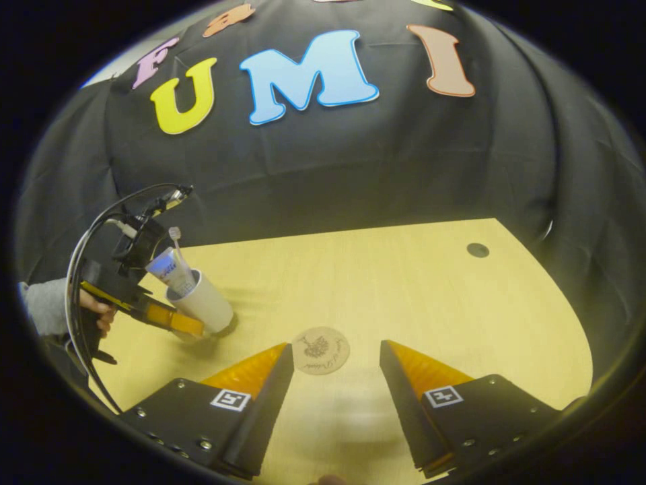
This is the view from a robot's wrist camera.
| larger camera distance pixel 350,393 or the coaster at 321,349 | coaster at 321,349 |
| larger camera distance pixel 318,227 or the bench at 416,296 | pixel 318,227 |
| larger camera distance pixel 453,362 or pixel 360,286 | pixel 360,286 |
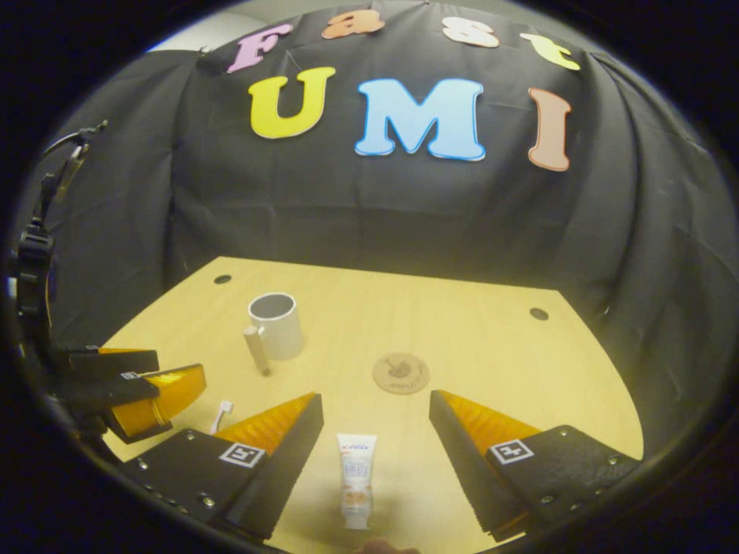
| larger camera distance pixel 272,347 or pixel 229,268 | pixel 229,268 |
| larger camera distance pixel 576,245 or pixel 550,385 | pixel 576,245 |
| larger camera distance pixel 487,359 or pixel 392,152 | pixel 392,152 |
